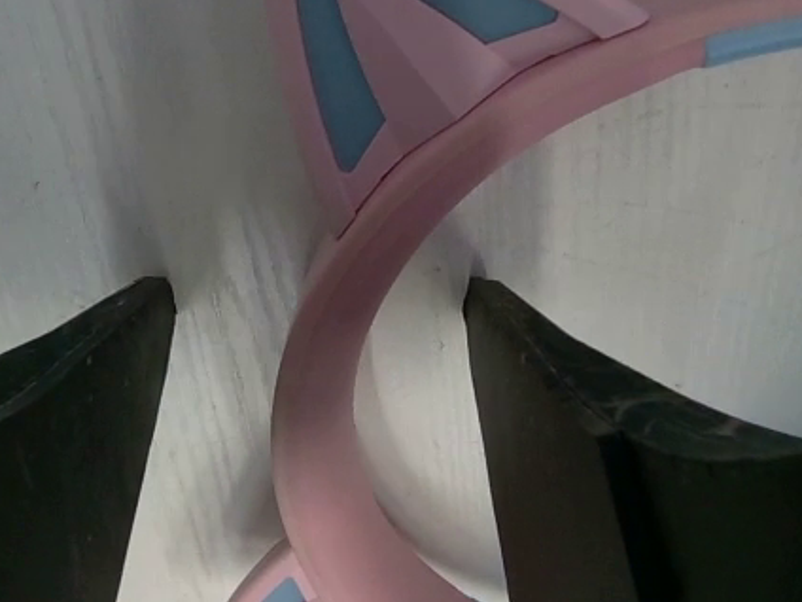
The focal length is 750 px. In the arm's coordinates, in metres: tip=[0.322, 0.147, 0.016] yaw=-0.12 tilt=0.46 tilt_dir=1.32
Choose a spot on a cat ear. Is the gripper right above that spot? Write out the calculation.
Cat ear: at (409, 6)
Where the gripper would land: (316, 295)
Error right in the picture ≈ 0.013 m
Error up in the picture ≈ 0.061 m
Picture right, in the arm's axes = (cos(yaw), sin(yaw)) = (cos(-0.12), sin(-0.12)) = (0.993, -0.120)
Picture up, in the arm's axes = (-sin(yaw), cos(yaw)) = (0.120, 0.993)
Move = error right × picture right + error up × picture up = 0.013 × (0.993, -0.120) + 0.061 × (0.120, 0.993) = (0.020, 0.059) m
Target = tip + move = (0.322, 0.147) + (0.020, 0.059) = (0.342, 0.206) m
Length of the move = √(0.020² + 0.059²) = 0.062 m
Lined up (within 0.02 m)? 0.062 ≥ 0.02, so no
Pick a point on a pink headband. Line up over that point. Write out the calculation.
Pink headband: at (439, 42)
Where the gripper would land: (316, 295)
Error right in the picture ≈ 0.017 m
Error up in the picture ≈ 0.056 m
Picture right, in the arm's axes = (cos(yaw), sin(yaw)) = (cos(-0.12), sin(-0.12)) = (0.993, -0.120)
Picture up, in the arm's axes = (-sin(yaw), cos(yaw)) = (0.120, 0.993)
Move = error right × picture right + error up × picture up = 0.017 × (0.993, -0.120) + 0.056 × (0.120, 0.993) = (0.024, 0.054) m
Target = tip + move = (0.322, 0.147) + (0.024, 0.054) = (0.346, 0.201) m
Length of the move = √(0.024² + 0.054²) = 0.059 m
Lined up before moving (within 0.02 m)? 0.059 ≥ 0.02, so no
